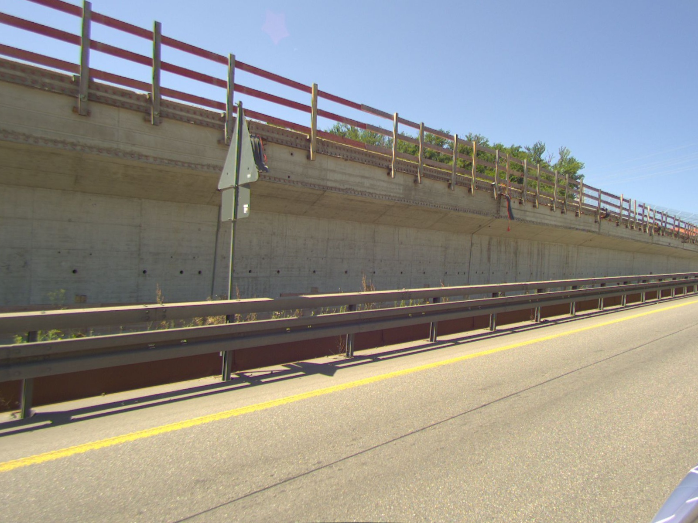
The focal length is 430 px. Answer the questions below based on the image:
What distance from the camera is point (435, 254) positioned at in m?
14.9

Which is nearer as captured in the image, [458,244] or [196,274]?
[196,274]

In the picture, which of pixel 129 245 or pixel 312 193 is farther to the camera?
pixel 312 193

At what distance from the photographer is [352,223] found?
12453 millimetres

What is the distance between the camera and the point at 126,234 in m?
8.72

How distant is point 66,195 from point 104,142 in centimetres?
140

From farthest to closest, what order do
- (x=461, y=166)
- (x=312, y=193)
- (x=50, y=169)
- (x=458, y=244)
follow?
(x=458, y=244) > (x=461, y=166) > (x=312, y=193) > (x=50, y=169)

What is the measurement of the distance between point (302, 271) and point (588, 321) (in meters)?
7.16

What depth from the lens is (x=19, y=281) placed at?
25.3 ft

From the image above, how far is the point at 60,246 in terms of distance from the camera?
806 cm

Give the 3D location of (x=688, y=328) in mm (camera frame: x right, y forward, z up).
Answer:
(7367, 9280, -1398)

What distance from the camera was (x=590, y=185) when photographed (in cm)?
2055

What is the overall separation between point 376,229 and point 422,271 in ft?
8.28

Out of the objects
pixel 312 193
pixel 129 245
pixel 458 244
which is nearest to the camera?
pixel 129 245

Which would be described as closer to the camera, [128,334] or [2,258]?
[2,258]

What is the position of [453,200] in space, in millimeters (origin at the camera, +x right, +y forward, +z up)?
(3350, 13784, 1886)

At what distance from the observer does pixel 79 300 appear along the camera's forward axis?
326 inches

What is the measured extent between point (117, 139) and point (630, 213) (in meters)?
26.5

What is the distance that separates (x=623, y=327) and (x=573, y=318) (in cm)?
131

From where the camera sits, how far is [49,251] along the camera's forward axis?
7951mm

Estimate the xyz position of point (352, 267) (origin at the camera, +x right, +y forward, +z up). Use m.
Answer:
(0.10, 12.51, -0.17)

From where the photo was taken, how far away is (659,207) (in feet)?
92.6

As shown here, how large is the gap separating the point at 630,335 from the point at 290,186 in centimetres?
764
